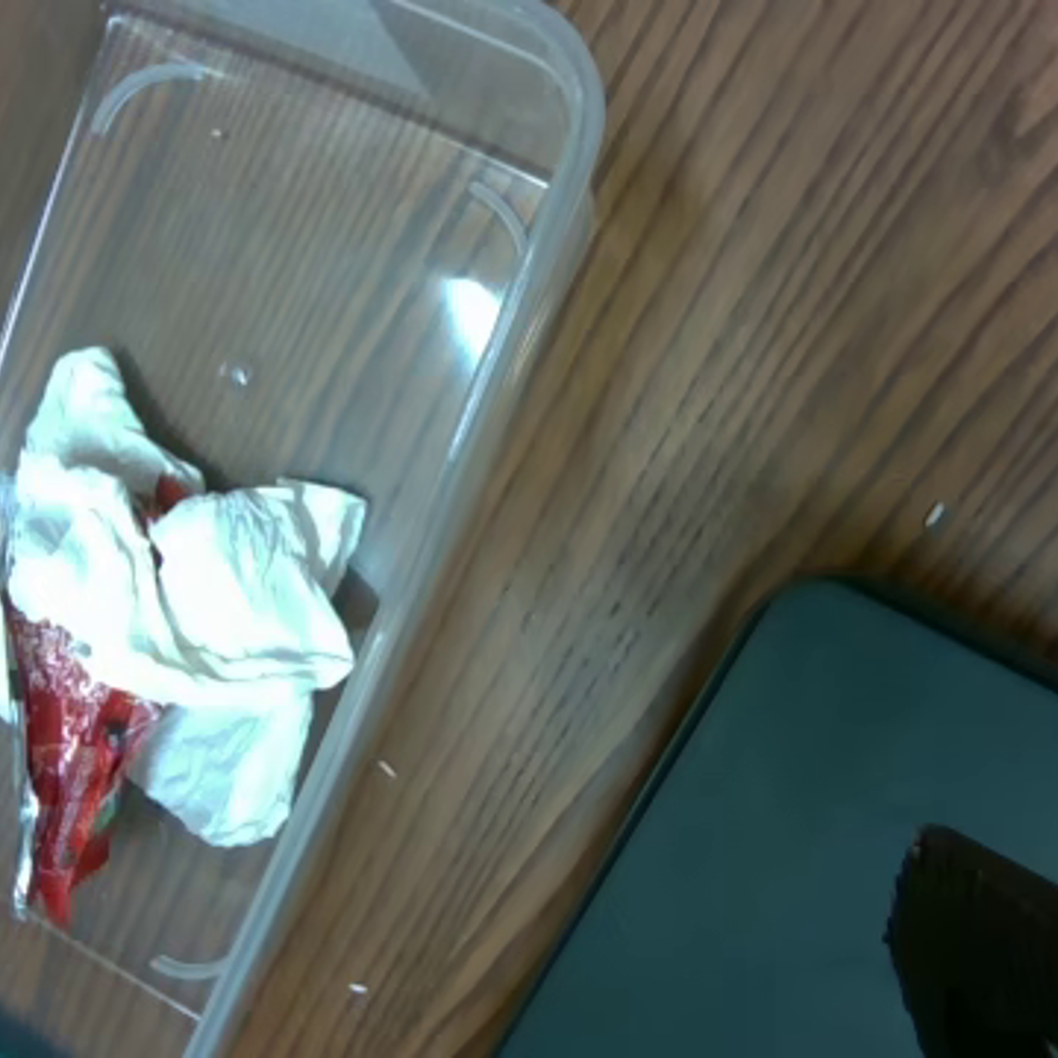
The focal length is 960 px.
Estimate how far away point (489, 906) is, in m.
0.287
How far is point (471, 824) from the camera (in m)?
0.285
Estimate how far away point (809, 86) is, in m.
0.234
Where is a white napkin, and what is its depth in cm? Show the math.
Location: (210, 633)
Edges: (9, 509), (316, 689)
Apparent span = √((316 − 9)² + (689 − 509)²) = 356 px
True span ≈ 10.1 cm
Depth = focal length × true span / apparent span = 960 × 10.1 / 356 = 27.2 cm
